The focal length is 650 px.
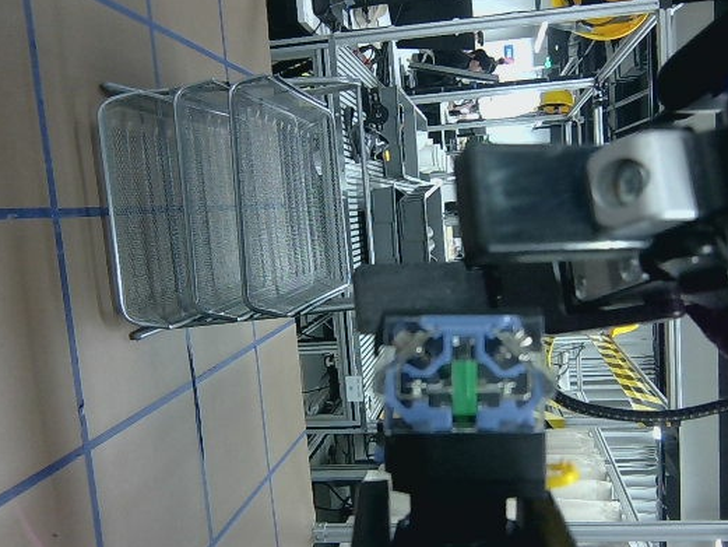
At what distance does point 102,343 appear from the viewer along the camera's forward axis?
2.347ft

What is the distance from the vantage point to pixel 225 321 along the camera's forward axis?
80.3cm

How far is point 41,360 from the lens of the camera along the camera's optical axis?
2.033 ft

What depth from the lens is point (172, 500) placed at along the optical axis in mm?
836

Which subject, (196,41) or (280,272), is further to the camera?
(196,41)

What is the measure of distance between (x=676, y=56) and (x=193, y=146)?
624 mm

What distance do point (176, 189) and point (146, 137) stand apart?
2.78 inches

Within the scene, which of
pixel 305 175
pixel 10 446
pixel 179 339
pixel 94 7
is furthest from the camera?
pixel 305 175

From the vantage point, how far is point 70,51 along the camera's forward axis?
2.268 feet

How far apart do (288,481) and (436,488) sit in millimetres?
1210

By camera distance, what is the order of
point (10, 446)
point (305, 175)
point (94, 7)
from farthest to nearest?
1. point (305, 175)
2. point (94, 7)
3. point (10, 446)

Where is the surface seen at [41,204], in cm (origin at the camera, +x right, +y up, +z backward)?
(-30.5, 6.5, -63.3)

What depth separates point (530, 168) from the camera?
11.3cm

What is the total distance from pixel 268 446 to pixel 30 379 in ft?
2.06

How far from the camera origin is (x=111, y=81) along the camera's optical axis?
762 millimetres

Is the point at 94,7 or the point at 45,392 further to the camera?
the point at 94,7

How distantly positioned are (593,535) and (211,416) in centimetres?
84.6

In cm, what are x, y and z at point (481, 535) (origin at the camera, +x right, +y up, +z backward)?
(2.3, -5.1, -12.4)

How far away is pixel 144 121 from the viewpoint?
78.9 cm

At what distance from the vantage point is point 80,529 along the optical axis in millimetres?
659

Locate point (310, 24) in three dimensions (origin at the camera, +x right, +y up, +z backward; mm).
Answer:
(-153, 721, -1907)

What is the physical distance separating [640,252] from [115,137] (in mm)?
712

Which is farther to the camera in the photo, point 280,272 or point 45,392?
point 280,272
